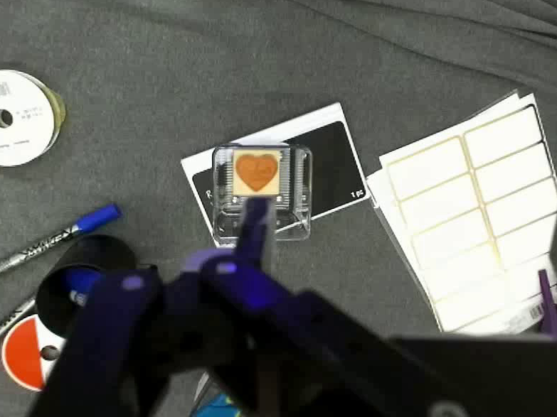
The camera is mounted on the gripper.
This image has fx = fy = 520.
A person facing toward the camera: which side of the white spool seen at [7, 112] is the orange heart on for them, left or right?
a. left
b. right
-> a.
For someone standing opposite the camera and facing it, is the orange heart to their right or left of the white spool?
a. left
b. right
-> a.
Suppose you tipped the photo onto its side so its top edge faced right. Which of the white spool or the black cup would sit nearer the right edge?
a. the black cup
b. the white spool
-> b.
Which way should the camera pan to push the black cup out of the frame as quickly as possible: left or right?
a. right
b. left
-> a.
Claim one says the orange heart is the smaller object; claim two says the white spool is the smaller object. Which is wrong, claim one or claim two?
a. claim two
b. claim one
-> a.
